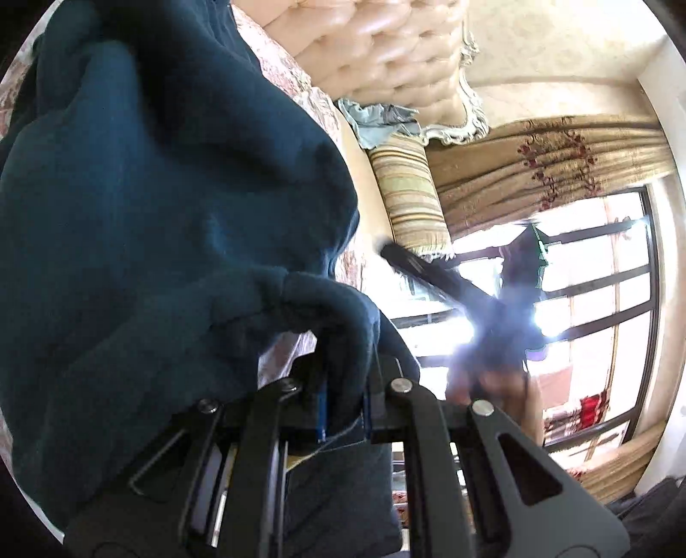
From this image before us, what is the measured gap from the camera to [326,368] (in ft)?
0.270

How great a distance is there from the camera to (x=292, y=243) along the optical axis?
177 millimetres

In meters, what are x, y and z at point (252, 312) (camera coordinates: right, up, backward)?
(-0.036, -0.016, -0.097)

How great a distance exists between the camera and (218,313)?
3.89 inches

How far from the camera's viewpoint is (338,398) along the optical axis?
0.076 meters

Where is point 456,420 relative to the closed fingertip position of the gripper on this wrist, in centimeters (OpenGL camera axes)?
(3.0, -0.5, 7.2)

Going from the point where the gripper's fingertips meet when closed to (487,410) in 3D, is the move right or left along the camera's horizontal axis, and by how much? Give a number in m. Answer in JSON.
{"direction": "right", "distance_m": 0.038}

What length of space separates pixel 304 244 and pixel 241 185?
0.060 metres

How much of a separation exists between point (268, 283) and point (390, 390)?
58 millimetres

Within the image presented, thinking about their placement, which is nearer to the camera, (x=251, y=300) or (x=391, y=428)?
(x=391, y=428)

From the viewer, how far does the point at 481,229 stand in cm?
126.1

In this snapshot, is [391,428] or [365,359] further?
[365,359]

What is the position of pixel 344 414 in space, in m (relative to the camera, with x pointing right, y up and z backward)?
(0.000, -0.044, -0.074)

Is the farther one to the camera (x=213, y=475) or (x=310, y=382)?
(x=310, y=382)

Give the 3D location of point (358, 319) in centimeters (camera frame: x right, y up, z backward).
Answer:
(0.4, -1.5, -8.3)

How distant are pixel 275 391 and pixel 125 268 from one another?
10.6 cm

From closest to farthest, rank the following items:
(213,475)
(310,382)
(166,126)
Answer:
(213,475) < (310,382) < (166,126)

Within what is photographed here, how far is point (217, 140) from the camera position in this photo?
0.142 metres

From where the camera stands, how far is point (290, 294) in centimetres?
9.2

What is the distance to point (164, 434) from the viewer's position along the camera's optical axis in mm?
45

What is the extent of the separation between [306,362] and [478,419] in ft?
0.191

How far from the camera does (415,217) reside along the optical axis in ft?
3.104

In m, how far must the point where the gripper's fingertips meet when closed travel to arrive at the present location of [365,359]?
0.051

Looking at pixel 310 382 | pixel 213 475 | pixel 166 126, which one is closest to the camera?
pixel 213 475
